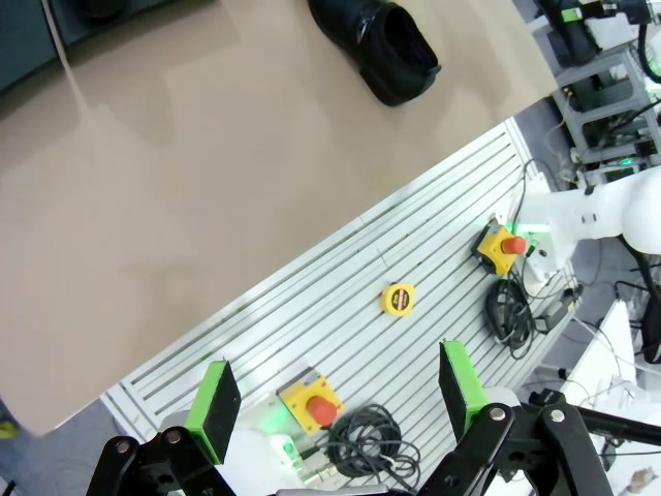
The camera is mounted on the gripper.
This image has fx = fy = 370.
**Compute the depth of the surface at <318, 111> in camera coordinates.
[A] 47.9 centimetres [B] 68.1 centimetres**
[A]

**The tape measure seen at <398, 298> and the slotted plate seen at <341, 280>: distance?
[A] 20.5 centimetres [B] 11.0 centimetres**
[B]

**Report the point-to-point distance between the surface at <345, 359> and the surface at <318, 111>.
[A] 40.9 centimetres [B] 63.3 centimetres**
[A]

